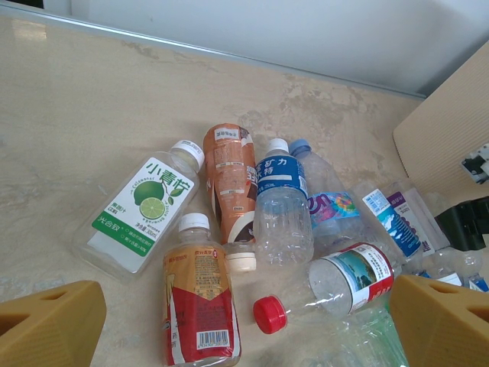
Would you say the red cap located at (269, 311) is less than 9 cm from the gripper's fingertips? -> no
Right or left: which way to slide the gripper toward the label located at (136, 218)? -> I'd say left.
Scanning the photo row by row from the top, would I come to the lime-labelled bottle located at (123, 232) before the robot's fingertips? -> Yes.
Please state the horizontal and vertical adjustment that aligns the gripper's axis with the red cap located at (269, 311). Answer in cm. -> It's 2.4 cm right and 15.7 cm down.
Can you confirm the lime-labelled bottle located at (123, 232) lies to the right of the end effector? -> no
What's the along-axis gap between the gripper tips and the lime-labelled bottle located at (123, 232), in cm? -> 13.7 cm or so.
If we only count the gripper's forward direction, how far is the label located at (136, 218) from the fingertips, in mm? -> Close to 153 mm.
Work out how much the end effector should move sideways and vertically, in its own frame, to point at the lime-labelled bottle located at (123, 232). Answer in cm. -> Shift 10.2 cm left and 7.7 cm down.
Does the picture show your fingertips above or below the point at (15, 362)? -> In the picture, the fingertips are above the point at (15, 362).
